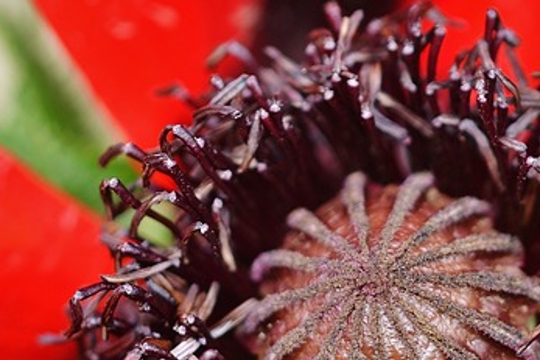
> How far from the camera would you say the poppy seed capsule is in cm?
About 12.2 cm from the camera.
